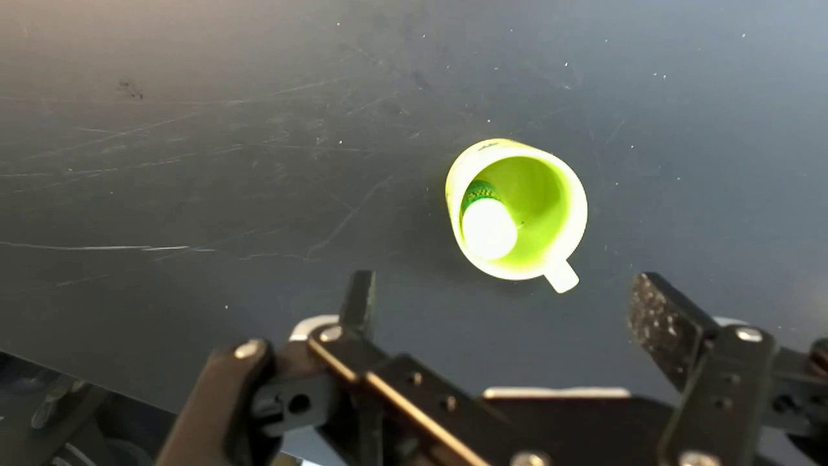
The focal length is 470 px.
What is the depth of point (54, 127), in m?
0.383
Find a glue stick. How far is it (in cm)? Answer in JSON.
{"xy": [489, 228], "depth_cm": 28.3}
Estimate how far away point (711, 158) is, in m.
0.389
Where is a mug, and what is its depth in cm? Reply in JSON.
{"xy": [574, 235], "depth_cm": 30.7}
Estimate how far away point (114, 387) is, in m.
0.452
